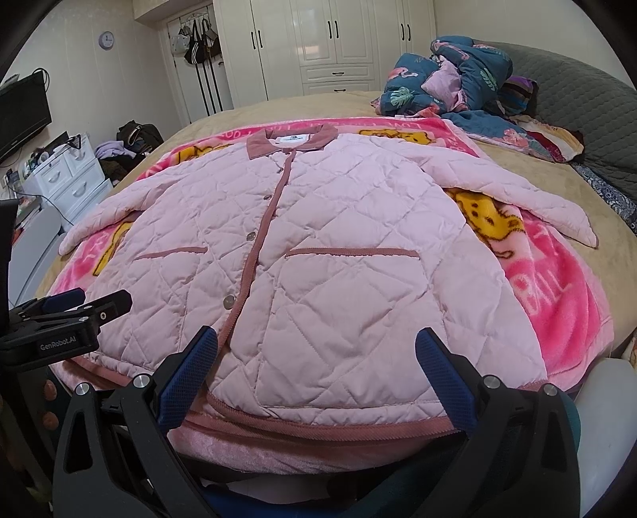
Does pixel column 250, row 75 appear closer to the camera than pixel column 372, row 183 in this picture? -> no
Tell me: pixel column 372, row 312 or pixel column 162, row 269, which is nearer the camera? -> pixel column 372, row 312
What's the depth of pixel column 405, row 75 in this frame? -> 32.0 inches
Can you tell how far pixel column 194, row 266 is from the camera? -> 10.2 inches
